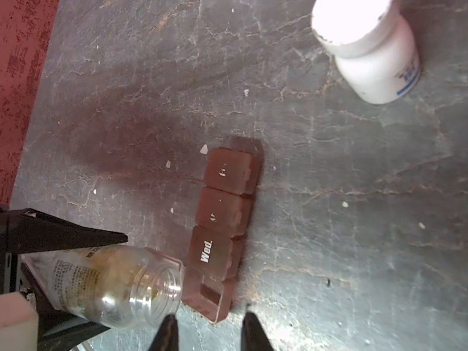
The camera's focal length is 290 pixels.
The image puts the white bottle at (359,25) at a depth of 0.117 meters.
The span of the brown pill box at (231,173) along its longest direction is 0.040 meters.
